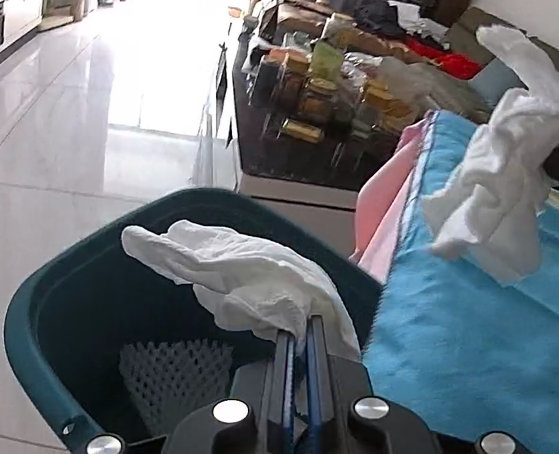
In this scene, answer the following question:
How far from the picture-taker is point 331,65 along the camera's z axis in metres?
1.10

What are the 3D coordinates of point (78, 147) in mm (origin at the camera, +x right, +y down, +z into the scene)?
(-757, -297, 1391)

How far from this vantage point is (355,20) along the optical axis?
2530mm

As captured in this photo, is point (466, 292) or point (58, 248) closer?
point (466, 292)

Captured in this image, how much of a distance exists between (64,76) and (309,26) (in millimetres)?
1301

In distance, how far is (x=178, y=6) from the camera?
3.27 meters

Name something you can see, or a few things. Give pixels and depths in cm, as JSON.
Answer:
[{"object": "crumpled white tissue", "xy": [241, 274], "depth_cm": 12.0}]

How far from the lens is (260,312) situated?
115 millimetres

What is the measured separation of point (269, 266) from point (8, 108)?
1854 millimetres

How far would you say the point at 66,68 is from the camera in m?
1.84

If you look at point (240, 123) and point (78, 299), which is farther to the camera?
point (240, 123)

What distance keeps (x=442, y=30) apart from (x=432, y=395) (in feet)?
10.40

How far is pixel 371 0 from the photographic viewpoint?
126.68 inches

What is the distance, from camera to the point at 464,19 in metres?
2.61

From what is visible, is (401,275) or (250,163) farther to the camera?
(250,163)

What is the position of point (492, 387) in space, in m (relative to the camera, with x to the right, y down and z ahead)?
(0.091, 0.069, 0.149)

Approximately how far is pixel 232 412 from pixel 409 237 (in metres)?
0.18

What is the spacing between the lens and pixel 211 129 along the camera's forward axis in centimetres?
176.9
